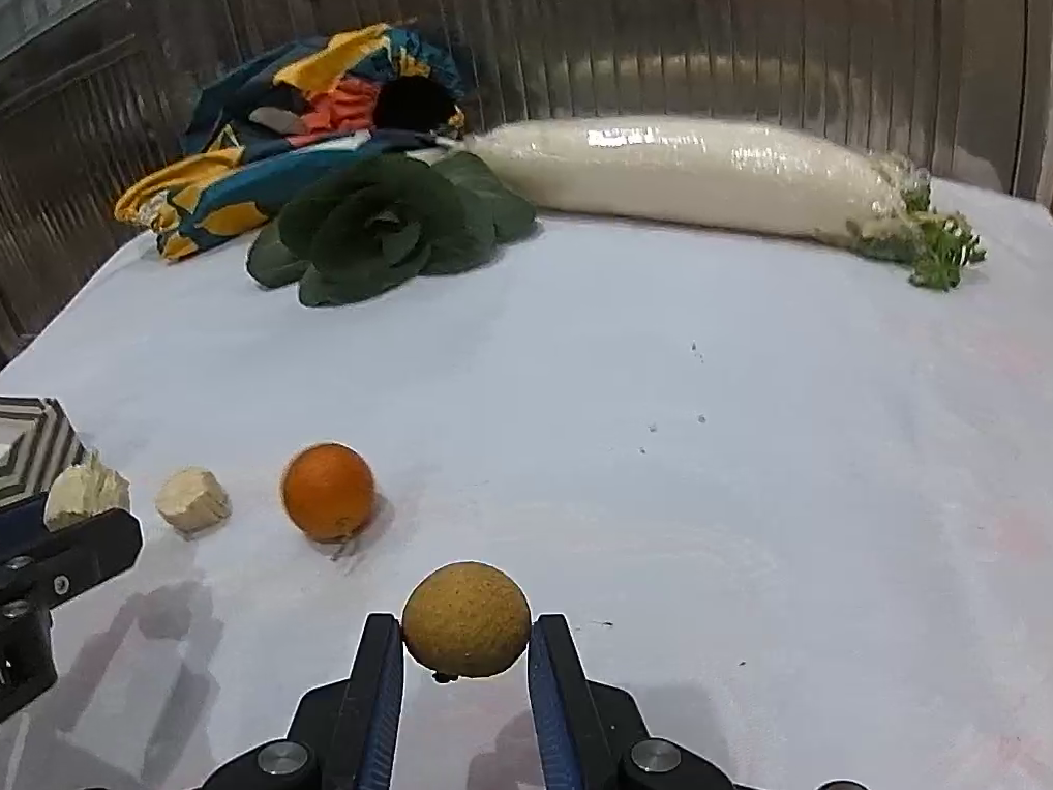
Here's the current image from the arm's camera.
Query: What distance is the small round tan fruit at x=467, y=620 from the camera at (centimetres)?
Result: ~11.6 cm.
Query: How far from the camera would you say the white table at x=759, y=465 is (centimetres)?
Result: ~21.1 cm.
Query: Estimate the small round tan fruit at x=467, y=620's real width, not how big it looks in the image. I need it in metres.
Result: ~0.025 m.
